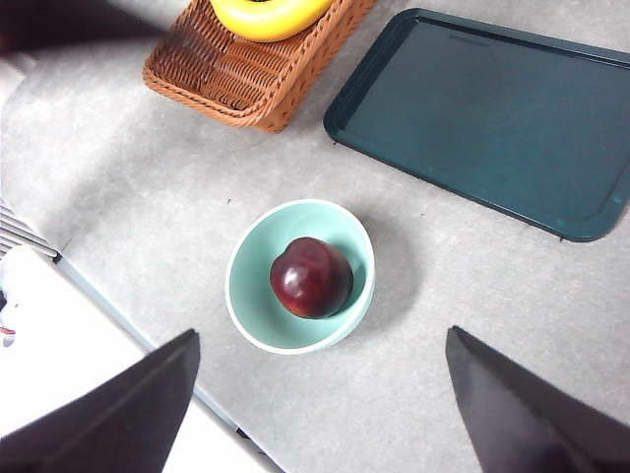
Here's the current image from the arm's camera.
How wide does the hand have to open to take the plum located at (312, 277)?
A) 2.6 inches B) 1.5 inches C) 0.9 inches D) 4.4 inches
A) 2.6 inches
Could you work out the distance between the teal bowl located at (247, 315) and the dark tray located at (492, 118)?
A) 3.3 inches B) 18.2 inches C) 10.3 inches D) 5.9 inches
C) 10.3 inches
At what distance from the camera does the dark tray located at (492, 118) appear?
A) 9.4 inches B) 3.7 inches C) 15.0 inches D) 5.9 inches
C) 15.0 inches
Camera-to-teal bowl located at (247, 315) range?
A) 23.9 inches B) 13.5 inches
B) 13.5 inches
